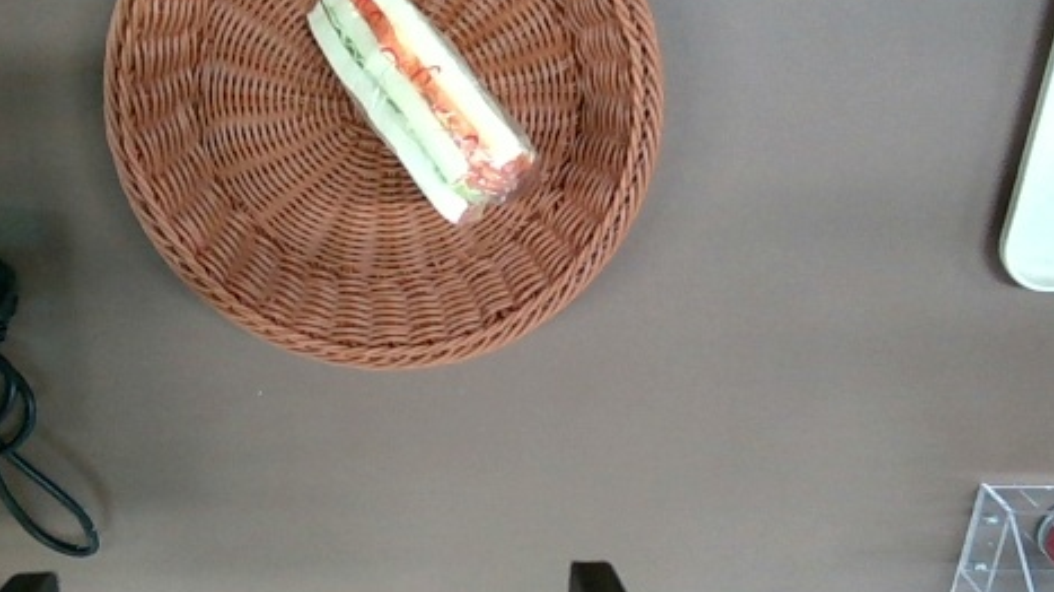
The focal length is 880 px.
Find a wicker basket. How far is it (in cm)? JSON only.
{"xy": [231, 188], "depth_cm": 52.0}
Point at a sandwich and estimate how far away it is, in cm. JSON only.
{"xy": [414, 89], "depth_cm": 41.7}
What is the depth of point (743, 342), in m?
0.571
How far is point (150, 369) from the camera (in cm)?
57.7
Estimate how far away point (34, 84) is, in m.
0.509
